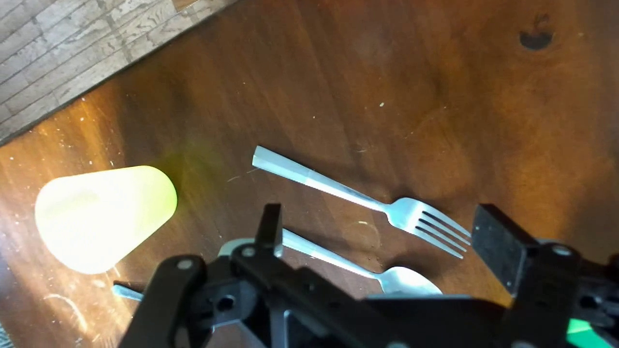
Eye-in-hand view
Could you estimate how far the counter at [338, 96] is from the camera?
[a] 14.4 cm [b] 102.0 cm [c] 27.6 cm [d] 53.1 cm
[c] 27.6 cm
Guess how far the surface at [372, 155] is from the lens.
[a] 28.1 cm [b] 42.3 cm
[a] 28.1 cm
What's the camera depth reading for the surface at [127, 180]?
[a] 44.4 cm [b] 68.5 cm [c] 28.8 cm [d] 105.7 cm
[c] 28.8 cm
please estimate depth for the surface at [27, 26]
[a] 212.1 cm [b] 369.0 cm [c] 70.0 cm [d] 121.9 cm
[d] 121.9 cm
how far away is the surface at [127, 180] from the counter at [338, 96]
[a] 50.8 cm [b] 36.1 cm [c] 25.7 cm [d] 18.3 cm
[d] 18.3 cm
How far does the camera sit from the surface at [588, 94]?
[a] 15.9 cm [b] 34.5 cm [c] 23.4 cm [d] 50.9 cm
[c] 23.4 cm
What's nearer the camera in this picture, the surface at [1, 241] or the surface at [245, 105]?
[a] the surface at [1, 241] [b] the surface at [245, 105]
[b] the surface at [245, 105]
